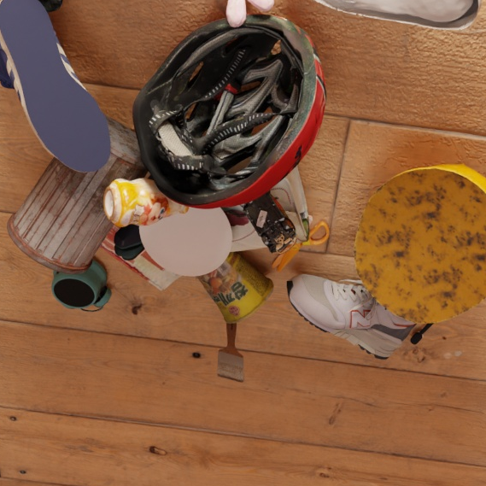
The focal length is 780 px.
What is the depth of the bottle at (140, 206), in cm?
103.3
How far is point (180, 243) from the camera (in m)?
1.10
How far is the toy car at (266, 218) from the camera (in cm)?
105.8
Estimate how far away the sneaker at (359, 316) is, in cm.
125.1
